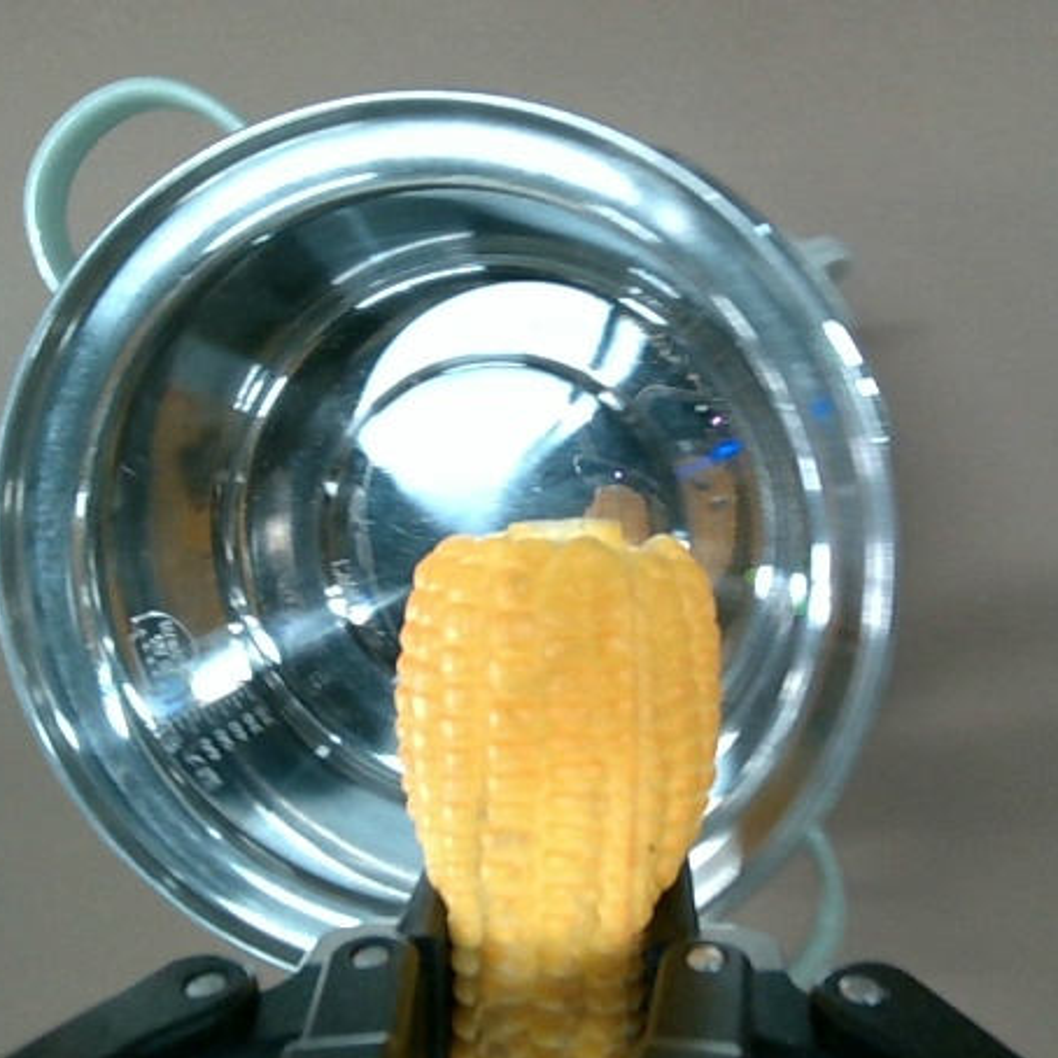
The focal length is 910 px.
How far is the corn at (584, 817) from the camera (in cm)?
13.0
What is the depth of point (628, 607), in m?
0.127
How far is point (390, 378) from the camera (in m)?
0.312
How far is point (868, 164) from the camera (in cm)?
34.0
